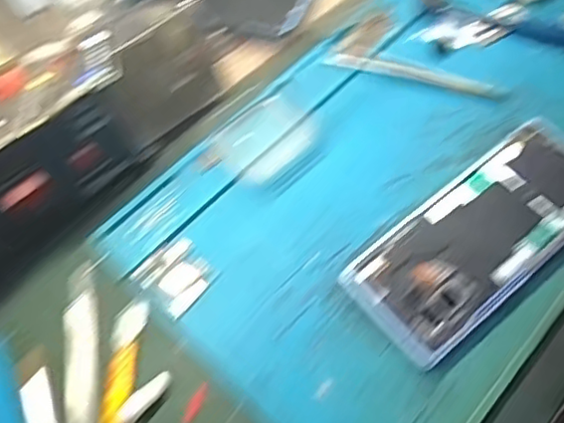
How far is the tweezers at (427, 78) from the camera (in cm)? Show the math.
Opposite edges: (331, 55), (508, 93)
Physical size across the line of sight ≈ 12.9 cm
Size in the image = √((508 − 331)² + (93 − 55)²) = 181 px
Focal length ≈ 620 px
Distance = focal length × physical size / size in the image = 620 × 12.9 / 181 = 44.2 cm
